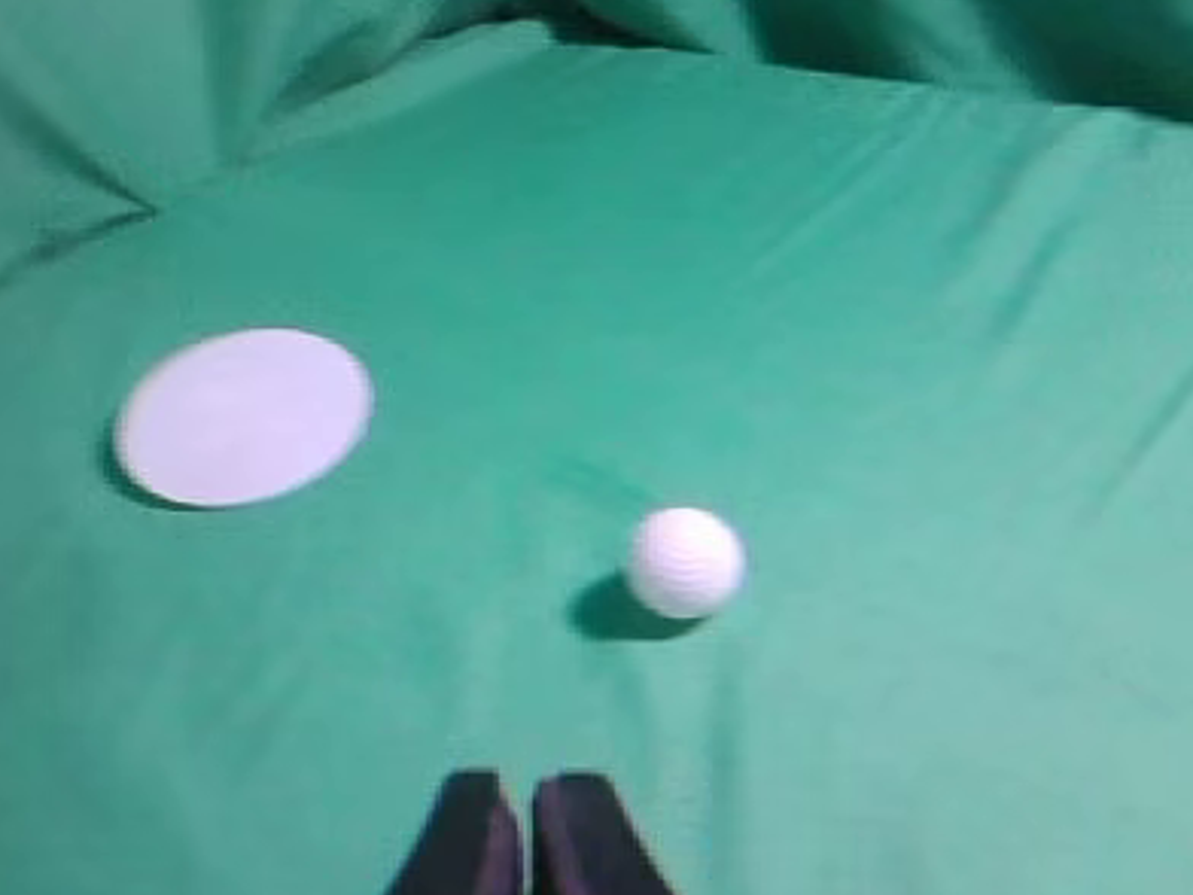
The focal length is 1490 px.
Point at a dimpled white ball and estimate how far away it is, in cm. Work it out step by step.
Location: (689, 564)
Endpoints: (634, 546), (741, 582)
Size in the image = √((741 - 634)² + (582 - 546)²) = 113 px
True size ≈ 4.1 cm
Distance = focal length · true size / size in the image = 1490 · 4.1 / 113 = 54.1 cm
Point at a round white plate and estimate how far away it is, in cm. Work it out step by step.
Location: (244, 415)
Endpoints: (116, 449), (370, 386)
Size in the image = √((370 - 116)² + (449 - 386)²) = 262 px
True size ≈ 12.4 cm
Distance = focal length · true size / size in the image = 1490 · 12.4 / 262 = 70.5 cm
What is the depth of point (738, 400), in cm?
65.4
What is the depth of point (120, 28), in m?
0.865
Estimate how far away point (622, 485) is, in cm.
62.4
